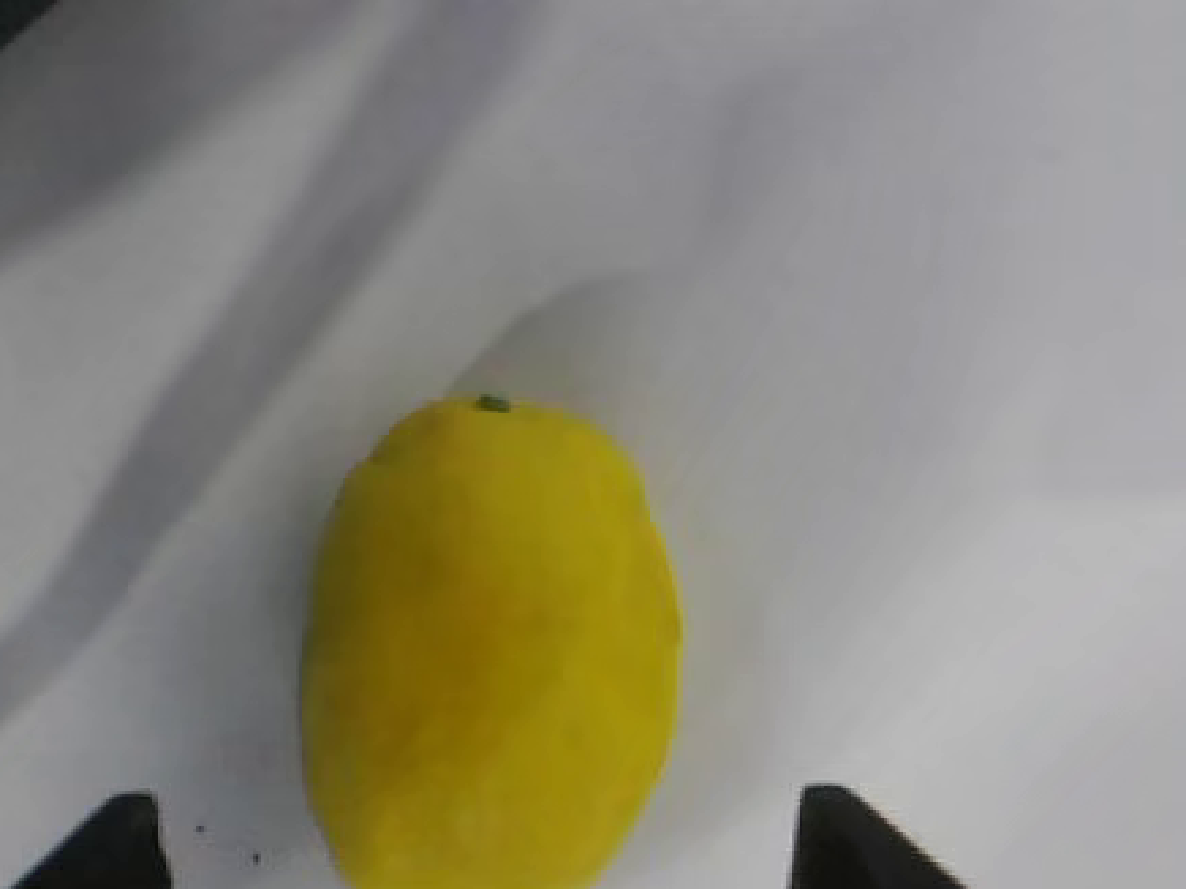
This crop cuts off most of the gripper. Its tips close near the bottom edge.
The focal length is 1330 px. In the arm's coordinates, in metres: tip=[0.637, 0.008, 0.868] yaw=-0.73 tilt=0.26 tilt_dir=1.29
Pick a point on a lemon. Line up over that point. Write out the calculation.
Lemon: at (490, 667)
Where the gripper would land: (503, 744)
Gap right in the picture ≈ -0.002 m
Gap up in the picture ≈ 0.009 m
Picture right, in the arm's axes = (cos(yaw), sin(yaw)) = (cos(-0.73), sin(-0.73)) = (0.745, -0.667)
Picture up, in the arm's axes = (-sin(yaw), cos(yaw)) = (0.667, 0.745)
Move = gap right × picture right + gap up × picture up = -0.002 × (0.745, -0.667) + 0.009 × (0.667, 0.745) = (0.005, 0.008) m
New position = tip + move = (0.637, 0.008) + (0.005, 0.008) = (0.642, 0.016) m
Distance to move = √(0.005² + 0.008²) = 0.009 m
Already lined up (within 0.02 m)? 0.009 < 0.02, so yes
